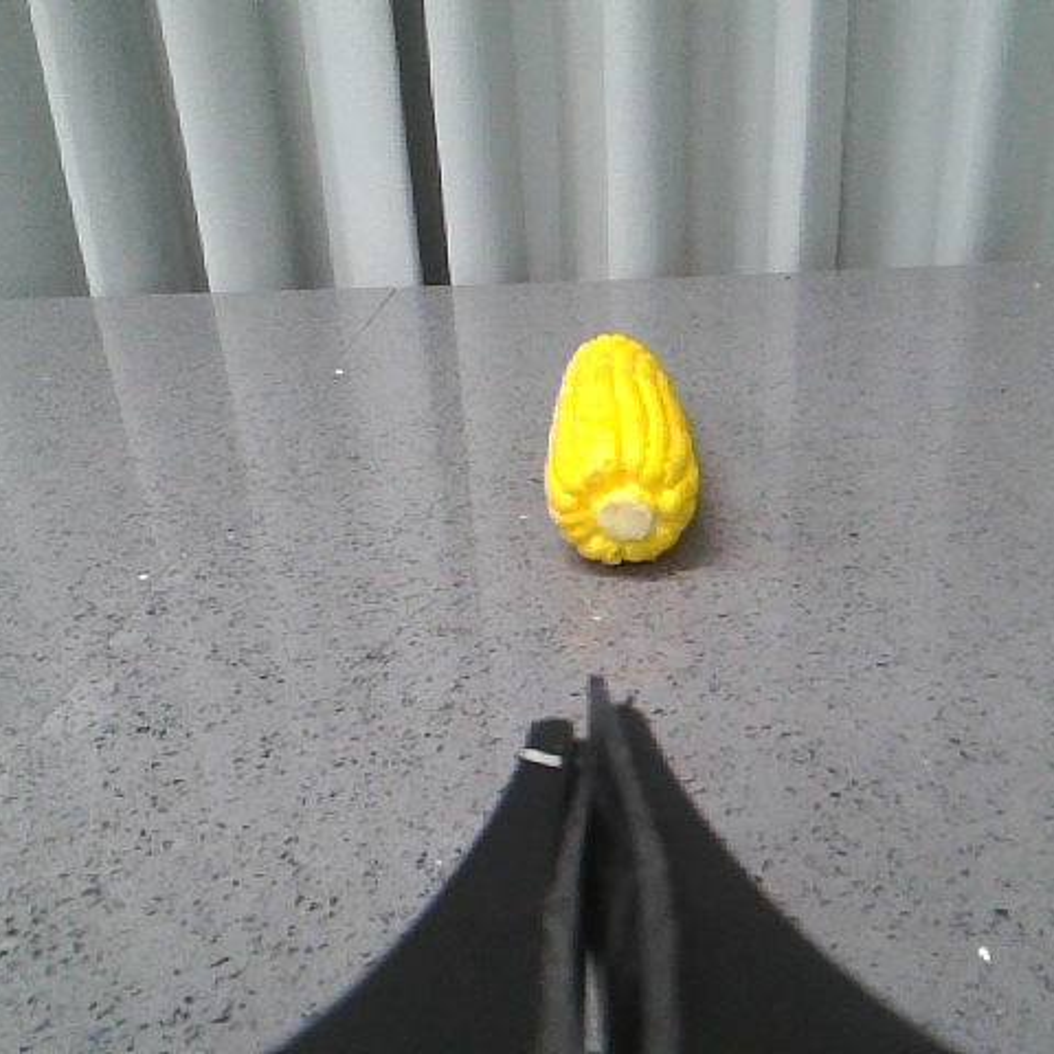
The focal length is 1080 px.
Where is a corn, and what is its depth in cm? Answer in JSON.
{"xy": [622, 451], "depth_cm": 34.7}
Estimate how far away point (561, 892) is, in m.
0.08
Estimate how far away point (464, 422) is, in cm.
50.0
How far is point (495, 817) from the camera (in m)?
0.09
